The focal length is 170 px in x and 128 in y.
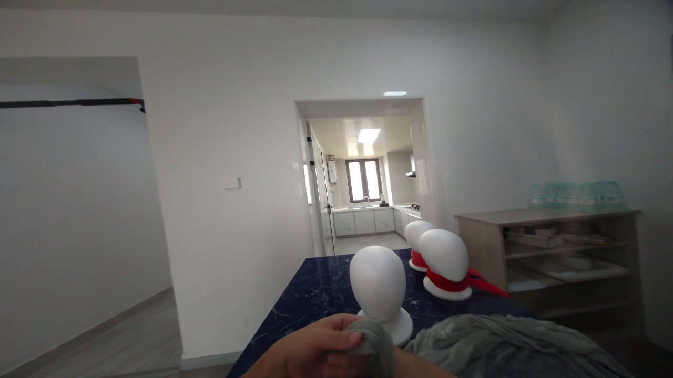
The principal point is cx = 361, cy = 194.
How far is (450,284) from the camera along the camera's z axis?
0.602 m

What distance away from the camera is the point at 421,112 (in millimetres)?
1154

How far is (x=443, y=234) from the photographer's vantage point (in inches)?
23.96

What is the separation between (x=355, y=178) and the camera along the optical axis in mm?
4729

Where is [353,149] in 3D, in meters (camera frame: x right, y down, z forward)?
(-0.202, -1.536, 4.284)

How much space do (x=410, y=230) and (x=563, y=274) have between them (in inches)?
43.03

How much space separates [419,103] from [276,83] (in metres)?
0.940

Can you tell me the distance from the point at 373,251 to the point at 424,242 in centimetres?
24.7

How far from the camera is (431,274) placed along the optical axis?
2.132ft

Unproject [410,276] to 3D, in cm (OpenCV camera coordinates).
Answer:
(22.1, 49.2, 74.3)

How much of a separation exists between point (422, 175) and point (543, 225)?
2.763ft

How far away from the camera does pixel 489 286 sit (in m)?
0.617

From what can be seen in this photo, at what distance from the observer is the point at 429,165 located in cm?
113.8

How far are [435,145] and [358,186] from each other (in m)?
3.646

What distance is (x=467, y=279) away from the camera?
0.630m

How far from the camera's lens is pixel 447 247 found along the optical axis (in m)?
0.573

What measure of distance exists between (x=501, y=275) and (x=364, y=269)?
94.2 centimetres

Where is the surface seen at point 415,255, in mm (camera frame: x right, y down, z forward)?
(276, 414, 845)
